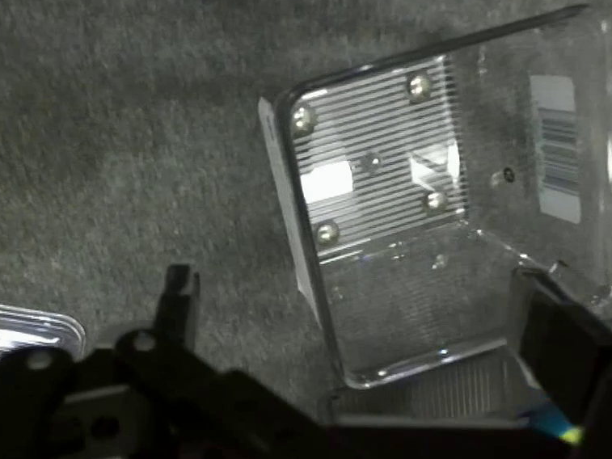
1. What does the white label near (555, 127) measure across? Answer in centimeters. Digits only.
2.0
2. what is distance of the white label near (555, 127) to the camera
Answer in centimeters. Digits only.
26.7
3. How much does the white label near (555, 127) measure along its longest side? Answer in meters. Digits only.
0.068
